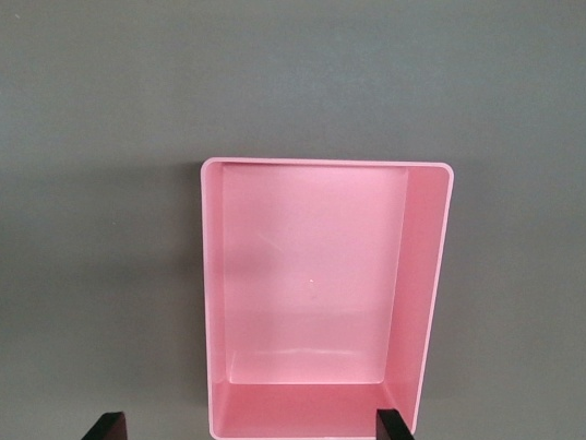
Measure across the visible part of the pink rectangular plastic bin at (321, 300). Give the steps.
Real size ≈ 32.6 cm
Opposite edges: (326, 161), (326, 439)
Apparent size = 439 - 161 = 278 px
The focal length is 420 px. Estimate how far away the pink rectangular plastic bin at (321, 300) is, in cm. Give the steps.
Depth = focal length × real size / apparent size = 420 × 32.6 / 278 = 49.3 cm
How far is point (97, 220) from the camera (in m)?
0.501
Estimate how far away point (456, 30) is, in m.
0.447
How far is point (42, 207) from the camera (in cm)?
49.4
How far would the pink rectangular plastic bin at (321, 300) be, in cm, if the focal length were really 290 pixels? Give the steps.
Depth = focal length × real size / apparent size = 290 × 32.6 / 278 = 34.0 cm
